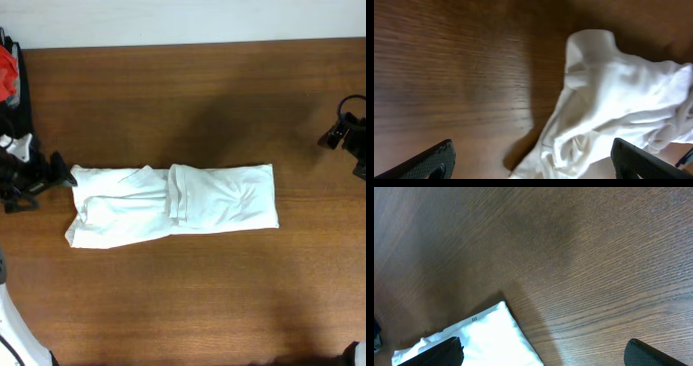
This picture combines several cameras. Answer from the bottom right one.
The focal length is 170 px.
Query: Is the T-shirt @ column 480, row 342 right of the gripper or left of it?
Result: left
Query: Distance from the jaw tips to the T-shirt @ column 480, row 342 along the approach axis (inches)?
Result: approximately 5.7 inches
